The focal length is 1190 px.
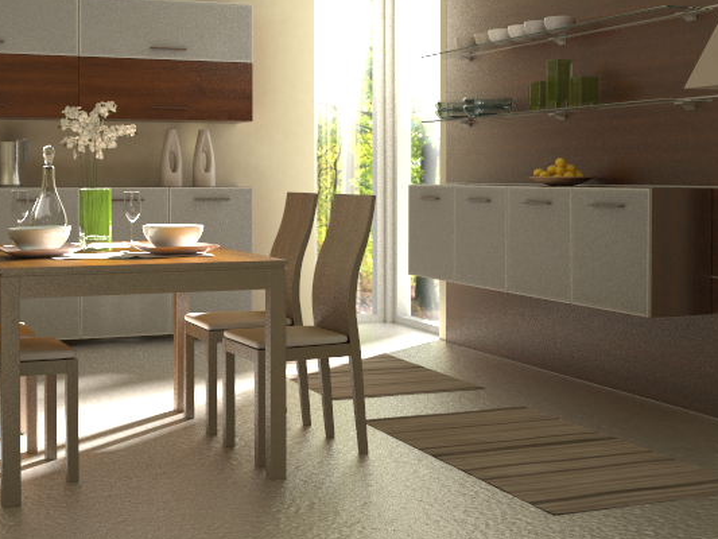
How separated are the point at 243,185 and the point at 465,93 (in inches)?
70.6

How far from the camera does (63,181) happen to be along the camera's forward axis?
7.87 metres

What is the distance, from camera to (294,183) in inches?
335

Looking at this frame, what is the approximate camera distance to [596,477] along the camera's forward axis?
4355 mm

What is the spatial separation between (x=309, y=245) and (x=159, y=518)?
4.84m

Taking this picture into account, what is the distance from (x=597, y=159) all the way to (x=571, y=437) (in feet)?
5.79

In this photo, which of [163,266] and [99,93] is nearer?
[163,266]

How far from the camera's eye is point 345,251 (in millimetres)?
4761

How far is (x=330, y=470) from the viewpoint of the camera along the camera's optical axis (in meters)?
4.46

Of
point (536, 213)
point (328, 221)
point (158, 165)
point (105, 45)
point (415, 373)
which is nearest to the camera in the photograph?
point (536, 213)

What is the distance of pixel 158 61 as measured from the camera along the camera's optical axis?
25.3 feet

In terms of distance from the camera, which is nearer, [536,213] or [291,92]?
[536,213]

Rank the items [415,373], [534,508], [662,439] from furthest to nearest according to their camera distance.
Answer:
[415,373] > [662,439] > [534,508]

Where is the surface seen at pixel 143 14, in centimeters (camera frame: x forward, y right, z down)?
(765, -140, -165)

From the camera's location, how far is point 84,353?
289 inches

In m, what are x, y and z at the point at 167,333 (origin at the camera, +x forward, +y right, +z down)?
(7.87, -1.26, 0.42)

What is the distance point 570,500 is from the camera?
4.06 m

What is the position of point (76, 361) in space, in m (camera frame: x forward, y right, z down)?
(4.27, -1.01, 0.33)

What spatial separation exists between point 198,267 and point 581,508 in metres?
1.52

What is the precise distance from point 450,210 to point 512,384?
120cm

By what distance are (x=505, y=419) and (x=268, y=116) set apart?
3.71 meters

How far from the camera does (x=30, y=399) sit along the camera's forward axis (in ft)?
15.5
